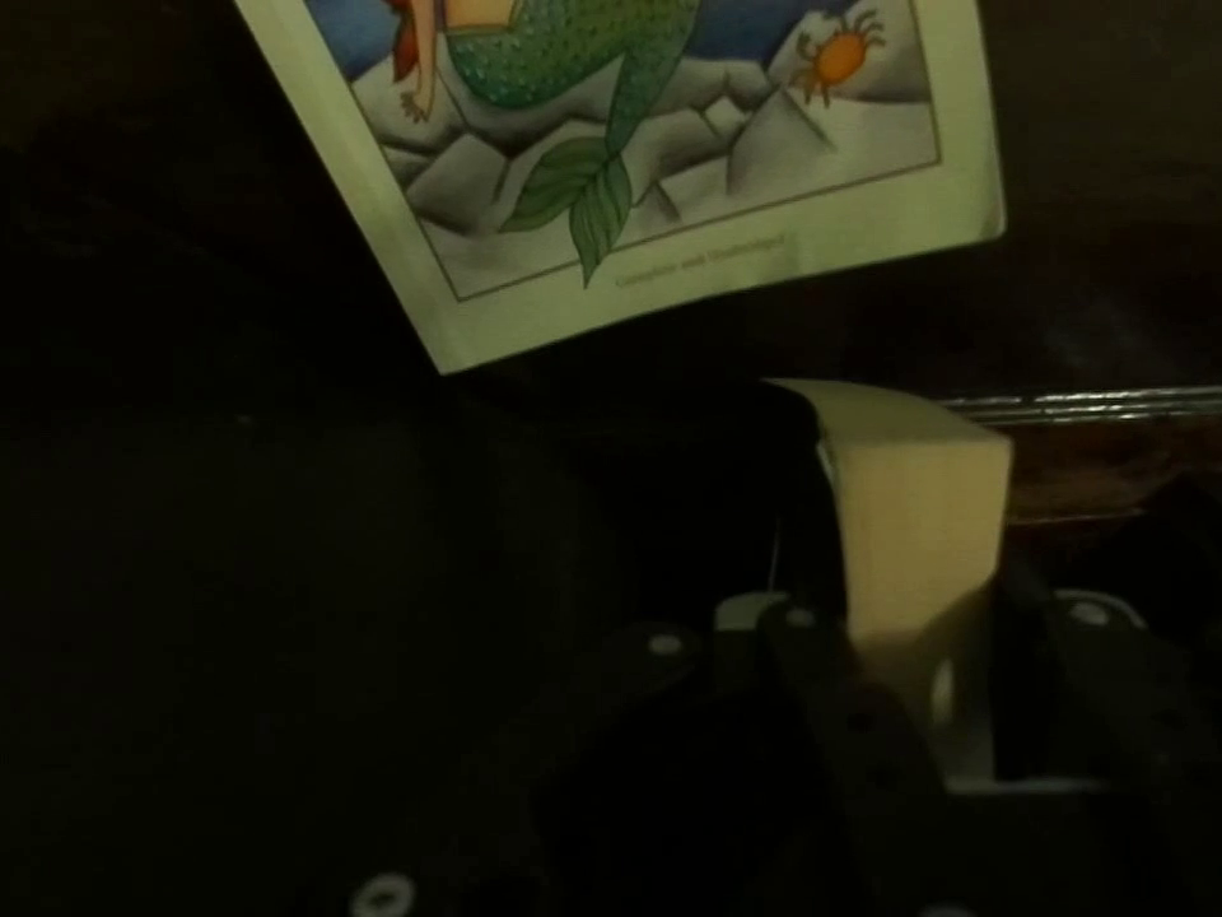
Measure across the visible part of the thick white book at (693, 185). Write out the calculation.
Physical size ≈ 12.9 cm
Endpoints: (337, 185), (999, 185)
Apparent size = 999 - 337 = 662 px
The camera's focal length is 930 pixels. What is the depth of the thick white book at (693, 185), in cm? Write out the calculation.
Distance from the camera = focal length · physical size / apparent size = 930 · 12.9 / 662 = 18.1 cm
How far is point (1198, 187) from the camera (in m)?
0.223
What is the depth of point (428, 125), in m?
0.181
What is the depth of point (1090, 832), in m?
0.086
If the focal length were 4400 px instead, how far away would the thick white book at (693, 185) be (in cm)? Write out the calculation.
Distance from the camera = focal length · physical size / apparent size = 4400 · 12.9 / 662 = 85.7 cm
